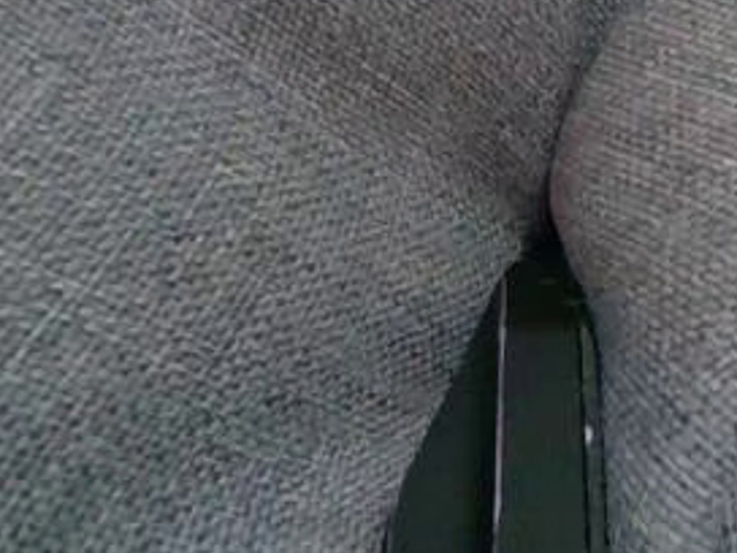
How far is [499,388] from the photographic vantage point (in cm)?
7.4

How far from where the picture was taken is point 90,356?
0.078 m

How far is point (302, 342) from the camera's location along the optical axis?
87mm

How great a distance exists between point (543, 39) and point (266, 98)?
0.93 inches

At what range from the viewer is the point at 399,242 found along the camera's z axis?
0.093 meters

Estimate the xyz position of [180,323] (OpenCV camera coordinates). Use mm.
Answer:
(-13, 3, 81)

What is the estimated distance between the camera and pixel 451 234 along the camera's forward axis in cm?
9.5

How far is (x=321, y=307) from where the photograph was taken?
0.088 metres

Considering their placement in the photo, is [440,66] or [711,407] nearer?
[711,407]

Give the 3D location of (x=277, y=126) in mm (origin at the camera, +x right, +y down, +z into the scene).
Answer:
(-7, -12, 88)

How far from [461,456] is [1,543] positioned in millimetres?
28

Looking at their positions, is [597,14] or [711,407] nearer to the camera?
[711,407]

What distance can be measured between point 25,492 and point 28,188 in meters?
0.019

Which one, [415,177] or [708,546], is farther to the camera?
[415,177]

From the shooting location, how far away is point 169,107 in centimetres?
8.4

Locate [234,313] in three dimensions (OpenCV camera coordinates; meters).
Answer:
(-0.009, 0.002, 0.084)

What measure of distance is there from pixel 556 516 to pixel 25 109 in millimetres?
45

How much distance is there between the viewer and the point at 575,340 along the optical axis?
78 mm

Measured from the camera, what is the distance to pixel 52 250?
0.255 feet

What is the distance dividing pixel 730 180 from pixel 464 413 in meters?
0.023
